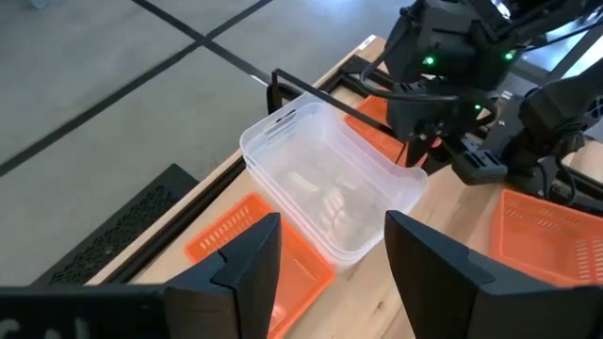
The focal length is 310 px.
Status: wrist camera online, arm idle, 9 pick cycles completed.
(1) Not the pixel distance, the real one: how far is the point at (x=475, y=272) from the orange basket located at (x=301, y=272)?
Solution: 37.3 centimetres
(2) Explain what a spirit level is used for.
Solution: A spirit level is used to check whether a surface is perfectly horizontal or vertical.
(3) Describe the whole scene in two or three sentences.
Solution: A light wooden work surface holds a clear plastic container with orange baskets around it, seen past two dark gripper fingers at the bottom of the view. Black robotic equipment with small green lights is at the upper right. A grey floor with dark lines fills the upper left.
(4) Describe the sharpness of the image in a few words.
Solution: Slightly soft and low in detail.
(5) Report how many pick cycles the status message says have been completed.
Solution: The status message says 9 pick cycles have been completed.
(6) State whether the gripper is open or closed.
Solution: The gripper is open, with a clear gap between its two fingers.
